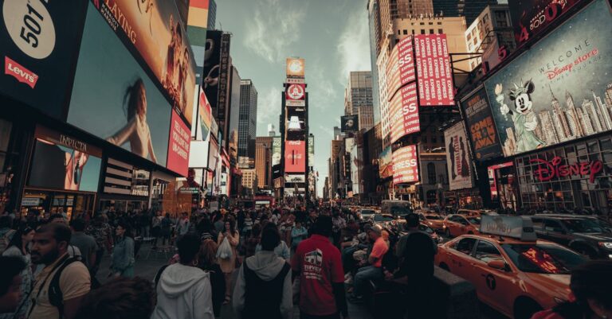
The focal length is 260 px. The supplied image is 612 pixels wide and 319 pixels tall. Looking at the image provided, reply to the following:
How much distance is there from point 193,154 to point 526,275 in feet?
160

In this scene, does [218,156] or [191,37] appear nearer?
[191,37]

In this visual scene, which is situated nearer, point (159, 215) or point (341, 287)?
point (341, 287)

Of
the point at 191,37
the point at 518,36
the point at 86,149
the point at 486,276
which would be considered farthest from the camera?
the point at 191,37

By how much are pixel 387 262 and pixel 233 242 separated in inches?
173

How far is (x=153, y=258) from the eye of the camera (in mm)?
11922

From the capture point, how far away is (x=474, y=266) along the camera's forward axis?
19.8 ft

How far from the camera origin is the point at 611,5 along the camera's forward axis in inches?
586

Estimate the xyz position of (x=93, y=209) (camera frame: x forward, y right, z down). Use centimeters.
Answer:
(1936, -1570, 371)

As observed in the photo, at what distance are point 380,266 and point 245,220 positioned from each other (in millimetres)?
11238

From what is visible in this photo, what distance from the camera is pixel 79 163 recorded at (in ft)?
56.2

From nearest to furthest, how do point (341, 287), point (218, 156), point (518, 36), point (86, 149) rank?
point (341, 287) → point (86, 149) → point (518, 36) → point (218, 156)

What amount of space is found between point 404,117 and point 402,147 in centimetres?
829

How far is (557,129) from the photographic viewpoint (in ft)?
67.8

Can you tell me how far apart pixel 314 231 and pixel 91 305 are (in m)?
2.73

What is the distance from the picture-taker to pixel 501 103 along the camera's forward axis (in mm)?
25156

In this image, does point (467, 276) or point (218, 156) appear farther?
point (218, 156)

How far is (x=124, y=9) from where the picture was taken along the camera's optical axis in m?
19.6

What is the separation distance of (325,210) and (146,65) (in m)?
20.1

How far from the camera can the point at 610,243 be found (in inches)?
342

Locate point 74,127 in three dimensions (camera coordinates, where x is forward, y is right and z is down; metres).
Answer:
(14.59, -12.90, -1.78)

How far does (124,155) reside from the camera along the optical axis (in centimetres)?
2319

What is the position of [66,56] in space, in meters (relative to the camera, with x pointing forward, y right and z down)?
(13.36, -12.22, -5.25)
